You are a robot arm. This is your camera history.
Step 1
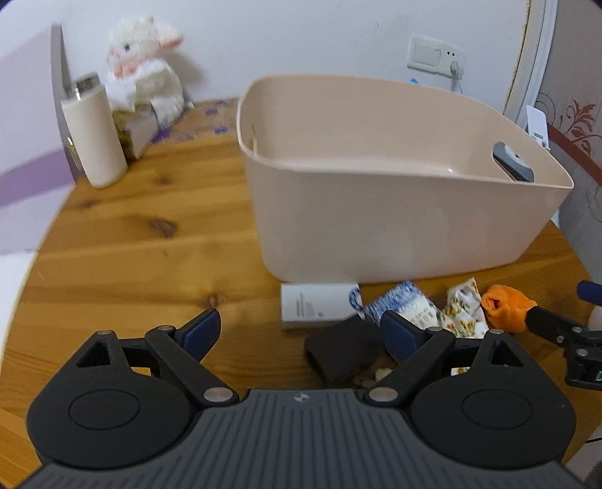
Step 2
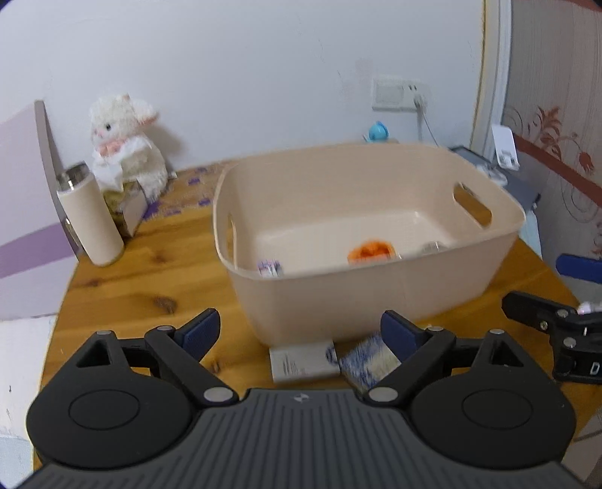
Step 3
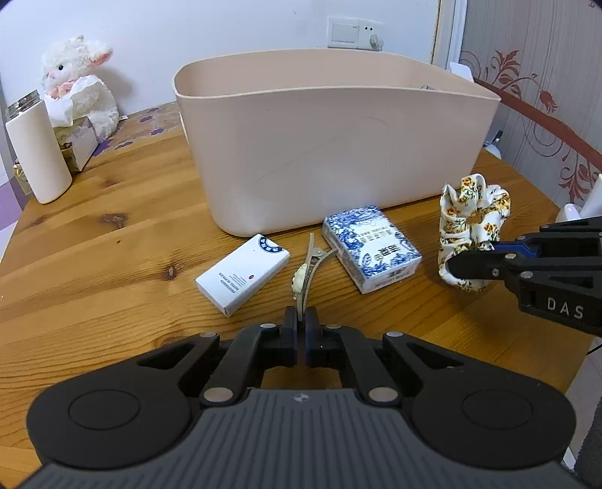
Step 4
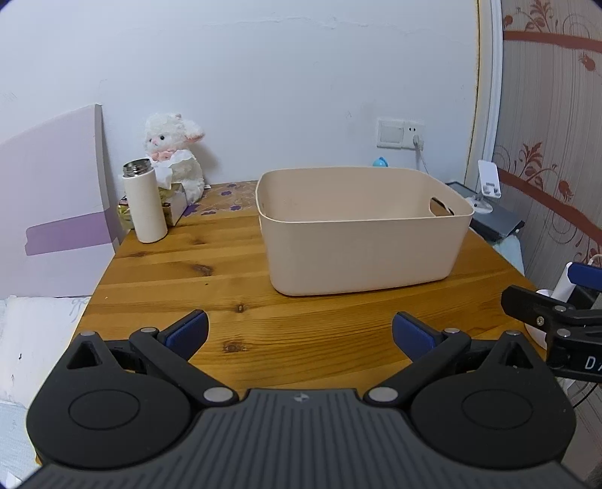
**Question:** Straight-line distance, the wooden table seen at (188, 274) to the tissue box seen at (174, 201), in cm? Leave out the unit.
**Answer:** 21.5

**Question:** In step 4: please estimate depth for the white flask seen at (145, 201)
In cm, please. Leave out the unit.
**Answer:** 44.1

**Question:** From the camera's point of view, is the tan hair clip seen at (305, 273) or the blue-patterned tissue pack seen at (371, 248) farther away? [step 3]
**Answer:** blue-patterned tissue pack

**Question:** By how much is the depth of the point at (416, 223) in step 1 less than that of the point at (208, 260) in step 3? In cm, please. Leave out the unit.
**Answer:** 4.5

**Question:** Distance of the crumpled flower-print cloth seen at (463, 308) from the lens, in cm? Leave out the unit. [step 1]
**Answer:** 16.3

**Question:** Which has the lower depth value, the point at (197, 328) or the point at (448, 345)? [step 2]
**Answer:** point at (448, 345)

